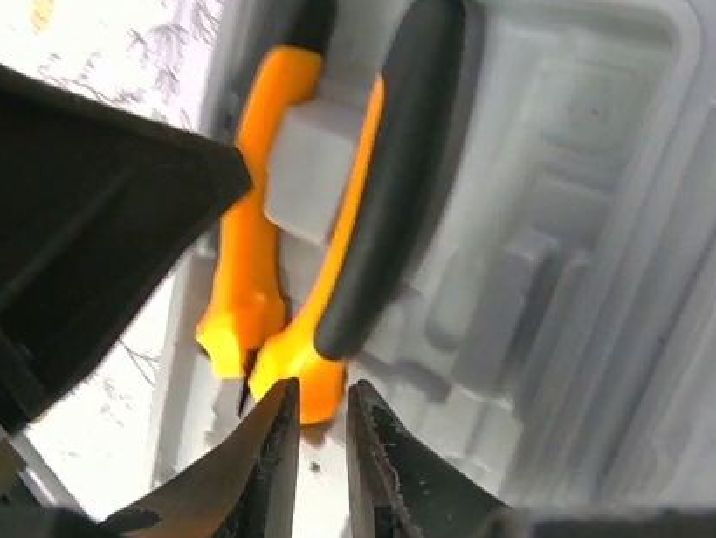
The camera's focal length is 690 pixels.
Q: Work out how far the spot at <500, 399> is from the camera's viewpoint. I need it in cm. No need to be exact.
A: around 16 cm
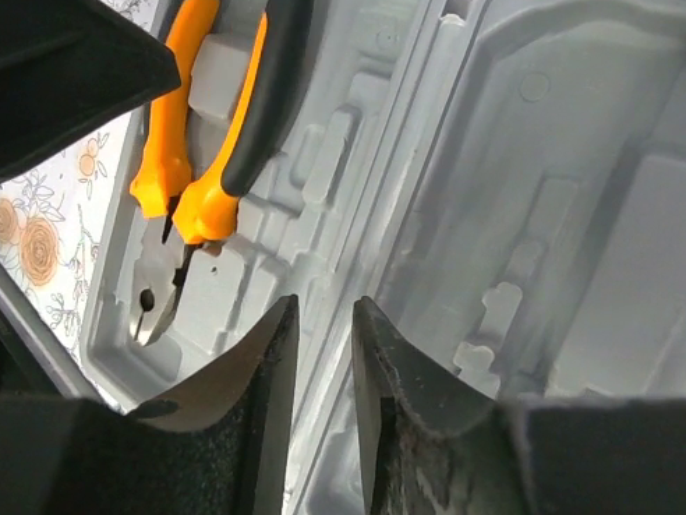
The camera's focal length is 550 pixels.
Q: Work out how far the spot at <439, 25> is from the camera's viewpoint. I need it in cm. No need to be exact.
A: around 16 cm
